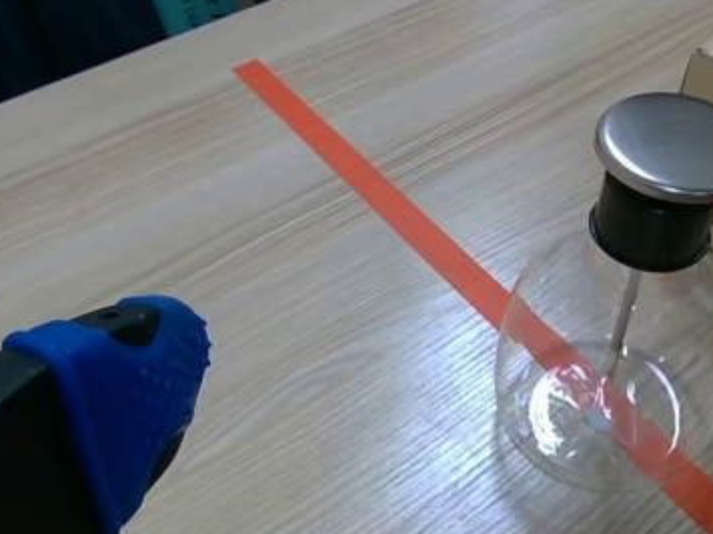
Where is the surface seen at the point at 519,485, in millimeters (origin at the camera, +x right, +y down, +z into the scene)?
(68, 91, 319)

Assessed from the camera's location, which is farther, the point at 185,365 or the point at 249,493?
the point at 249,493

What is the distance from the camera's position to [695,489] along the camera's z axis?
1.012ft

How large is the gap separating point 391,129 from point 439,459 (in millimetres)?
223

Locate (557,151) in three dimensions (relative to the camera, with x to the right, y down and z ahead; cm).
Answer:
(11.8, -6.8, 45.3)

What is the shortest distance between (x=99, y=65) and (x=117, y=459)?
54.2 centimetres

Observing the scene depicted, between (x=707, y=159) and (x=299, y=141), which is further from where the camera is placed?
(x=299, y=141)

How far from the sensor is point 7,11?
0.574 metres

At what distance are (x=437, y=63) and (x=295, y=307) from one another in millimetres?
214

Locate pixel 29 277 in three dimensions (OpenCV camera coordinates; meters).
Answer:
(-0.168, 0.006, 0.432)

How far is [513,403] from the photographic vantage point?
0.310 meters

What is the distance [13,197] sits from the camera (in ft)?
1.560

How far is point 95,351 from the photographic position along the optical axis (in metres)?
0.090

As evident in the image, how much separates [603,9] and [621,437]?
367 mm

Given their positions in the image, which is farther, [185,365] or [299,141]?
[299,141]

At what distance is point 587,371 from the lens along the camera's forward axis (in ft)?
0.914

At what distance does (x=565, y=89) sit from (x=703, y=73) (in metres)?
0.154

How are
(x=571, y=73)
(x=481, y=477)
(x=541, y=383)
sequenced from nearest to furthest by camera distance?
(x=541, y=383) → (x=481, y=477) → (x=571, y=73)

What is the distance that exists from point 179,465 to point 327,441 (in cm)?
6.4

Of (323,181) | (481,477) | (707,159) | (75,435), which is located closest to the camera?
(75,435)

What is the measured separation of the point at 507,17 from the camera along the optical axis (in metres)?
0.549

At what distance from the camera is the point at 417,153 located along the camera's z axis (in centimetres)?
46.5

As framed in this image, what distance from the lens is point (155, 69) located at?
54.9 centimetres
